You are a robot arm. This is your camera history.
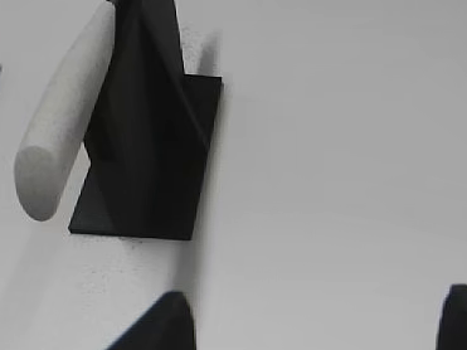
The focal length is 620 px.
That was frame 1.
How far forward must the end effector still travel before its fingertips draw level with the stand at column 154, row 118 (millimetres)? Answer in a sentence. That'd be 294 mm.
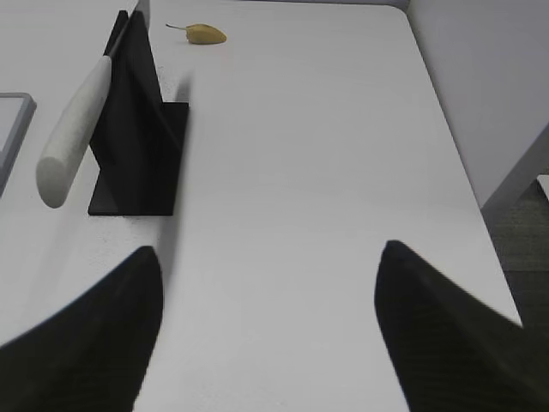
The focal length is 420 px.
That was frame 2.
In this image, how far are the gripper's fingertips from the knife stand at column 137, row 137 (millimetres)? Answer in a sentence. I estimate 305 mm.
